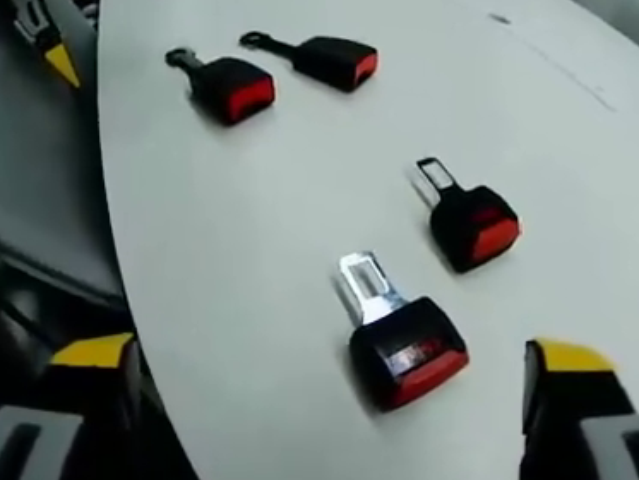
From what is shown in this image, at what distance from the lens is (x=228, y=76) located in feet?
0.89

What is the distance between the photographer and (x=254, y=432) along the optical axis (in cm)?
16.3

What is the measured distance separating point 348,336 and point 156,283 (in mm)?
115

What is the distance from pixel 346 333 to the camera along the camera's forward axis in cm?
19.7

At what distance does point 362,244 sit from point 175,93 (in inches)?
8.83

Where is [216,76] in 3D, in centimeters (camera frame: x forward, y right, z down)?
(27.2, -8.6, -13.4)

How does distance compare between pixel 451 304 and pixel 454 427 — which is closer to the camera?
pixel 454 427

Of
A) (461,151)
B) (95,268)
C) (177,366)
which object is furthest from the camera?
(461,151)

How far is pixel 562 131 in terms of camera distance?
0.32 meters

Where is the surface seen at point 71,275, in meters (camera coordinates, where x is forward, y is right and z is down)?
(0.184, -0.150, 0.027)

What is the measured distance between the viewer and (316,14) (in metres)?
0.41

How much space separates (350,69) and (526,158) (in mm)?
181

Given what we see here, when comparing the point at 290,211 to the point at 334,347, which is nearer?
the point at 334,347

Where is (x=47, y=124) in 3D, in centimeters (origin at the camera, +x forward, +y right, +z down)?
(23.3, -23.2, -8.9)

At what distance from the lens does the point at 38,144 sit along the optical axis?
0.21 meters

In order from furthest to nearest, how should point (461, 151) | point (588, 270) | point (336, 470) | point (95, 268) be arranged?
point (461, 151), point (588, 270), point (95, 268), point (336, 470)

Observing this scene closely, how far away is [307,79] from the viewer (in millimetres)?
324

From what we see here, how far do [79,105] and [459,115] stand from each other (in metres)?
0.38

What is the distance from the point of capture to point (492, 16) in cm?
48.4

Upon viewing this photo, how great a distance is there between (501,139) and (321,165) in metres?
0.17

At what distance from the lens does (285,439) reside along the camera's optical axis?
0.533ft

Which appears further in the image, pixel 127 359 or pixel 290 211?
pixel 290 211

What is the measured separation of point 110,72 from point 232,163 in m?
0.21
